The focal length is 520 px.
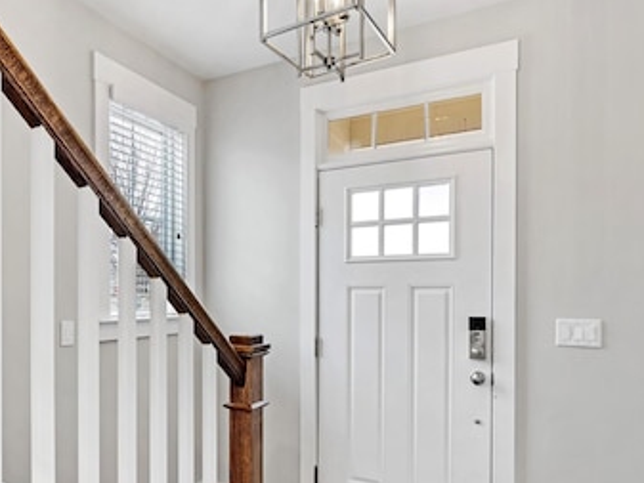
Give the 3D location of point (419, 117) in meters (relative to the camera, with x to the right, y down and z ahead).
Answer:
(0.47, -0.60, 2.74)

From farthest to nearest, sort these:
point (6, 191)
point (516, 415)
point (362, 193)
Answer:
1. point (362, 193)
2. point (516, 415)
3. point (6, 191)

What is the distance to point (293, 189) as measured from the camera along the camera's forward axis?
9.56 ft

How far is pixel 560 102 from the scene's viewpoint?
2.43 metres

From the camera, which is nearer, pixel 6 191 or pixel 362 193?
pixel 6 191

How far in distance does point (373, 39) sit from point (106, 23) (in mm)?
1312

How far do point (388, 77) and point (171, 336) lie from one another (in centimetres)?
177

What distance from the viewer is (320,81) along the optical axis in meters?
2.90

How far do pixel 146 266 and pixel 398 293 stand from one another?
166 cm

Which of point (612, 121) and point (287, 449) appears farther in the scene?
point (287, 449)

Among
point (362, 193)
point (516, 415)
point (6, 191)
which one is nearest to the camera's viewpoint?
point (6, 191)

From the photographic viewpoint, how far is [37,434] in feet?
2.89

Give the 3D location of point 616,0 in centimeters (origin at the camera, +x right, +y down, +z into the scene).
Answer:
(118, -97, 240)

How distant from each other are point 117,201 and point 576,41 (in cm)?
214

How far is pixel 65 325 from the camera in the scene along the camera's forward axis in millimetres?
2100

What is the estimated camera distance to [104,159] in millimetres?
2417

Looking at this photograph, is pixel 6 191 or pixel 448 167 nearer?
pixel 6 191

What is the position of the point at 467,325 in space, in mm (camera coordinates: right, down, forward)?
(661, 404, 2477)

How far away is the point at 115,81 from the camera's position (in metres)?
2.52

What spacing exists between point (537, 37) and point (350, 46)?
0.90m

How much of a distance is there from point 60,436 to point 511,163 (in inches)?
90.4

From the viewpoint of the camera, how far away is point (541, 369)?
233 cm

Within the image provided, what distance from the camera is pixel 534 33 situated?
2.50 metres
